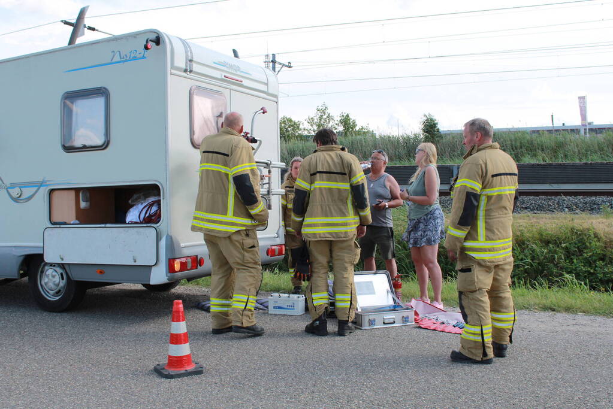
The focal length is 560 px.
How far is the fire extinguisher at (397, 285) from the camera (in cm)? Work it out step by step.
Edges: (395, 275), (401, 300)
Physical span: about 29.0 cm
Apparent span = sqrt((401 - 395)^2 + (300 - 275)^2) = 26 px
Depth = focal length * physical span / apparent span = 560 * 29.0 / 26 = 624.6 cm
